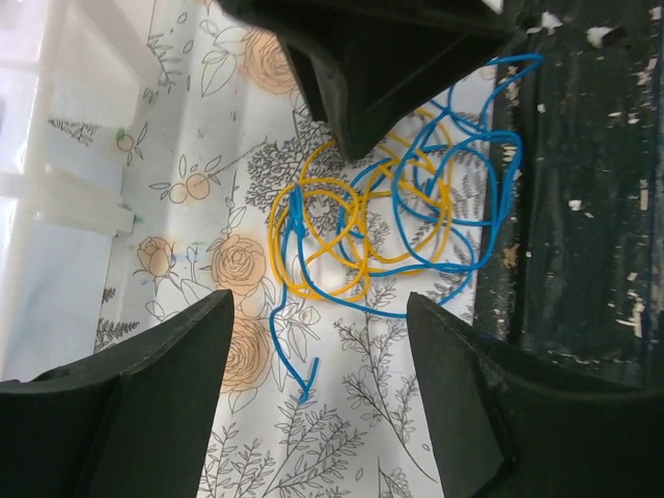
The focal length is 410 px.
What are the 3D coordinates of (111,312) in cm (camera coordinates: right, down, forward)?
(-10.0, 2.8, 19.1)

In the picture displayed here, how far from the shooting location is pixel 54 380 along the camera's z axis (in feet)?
0.222

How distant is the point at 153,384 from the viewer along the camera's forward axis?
7.9 cm

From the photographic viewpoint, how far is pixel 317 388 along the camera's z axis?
0.191 metres

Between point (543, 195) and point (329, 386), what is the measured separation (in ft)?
0.471

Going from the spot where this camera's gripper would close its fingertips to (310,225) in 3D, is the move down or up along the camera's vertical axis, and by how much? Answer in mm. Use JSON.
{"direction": "up", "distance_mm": 31}

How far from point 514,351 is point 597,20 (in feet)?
0.700

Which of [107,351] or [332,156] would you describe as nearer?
[107,351]

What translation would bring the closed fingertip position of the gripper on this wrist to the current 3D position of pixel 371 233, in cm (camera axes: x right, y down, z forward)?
(2.5, -2.7, 4.8)

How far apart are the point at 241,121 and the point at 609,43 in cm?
19.6

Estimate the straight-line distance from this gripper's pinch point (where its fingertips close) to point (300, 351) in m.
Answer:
0.052

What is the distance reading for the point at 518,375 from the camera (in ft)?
0.243

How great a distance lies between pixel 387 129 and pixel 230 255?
0.092 meters

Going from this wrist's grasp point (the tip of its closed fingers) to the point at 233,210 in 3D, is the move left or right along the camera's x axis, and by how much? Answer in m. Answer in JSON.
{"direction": "left", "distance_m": 0.042}

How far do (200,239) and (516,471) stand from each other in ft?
0.533

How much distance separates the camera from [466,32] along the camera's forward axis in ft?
0.381

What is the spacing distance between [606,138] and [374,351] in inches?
6.36

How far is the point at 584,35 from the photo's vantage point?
8.30 inches

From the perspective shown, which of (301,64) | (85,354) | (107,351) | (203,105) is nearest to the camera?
(107,351)

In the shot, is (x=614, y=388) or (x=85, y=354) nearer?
(x=614, y=388)

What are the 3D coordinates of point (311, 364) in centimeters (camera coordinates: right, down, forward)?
(-0.6, 5.3, 19.2)

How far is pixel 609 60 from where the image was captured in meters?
0.210

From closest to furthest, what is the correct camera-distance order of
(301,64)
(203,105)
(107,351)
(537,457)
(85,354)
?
(537,457), (107,351), (301,64), (85,354), (203,105)

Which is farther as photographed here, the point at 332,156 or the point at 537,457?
the point at 332,156

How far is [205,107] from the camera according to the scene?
19.9 centimetres

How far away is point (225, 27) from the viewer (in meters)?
0.203

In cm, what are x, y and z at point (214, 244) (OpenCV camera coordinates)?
(-5.2, -0.4, 19.5)
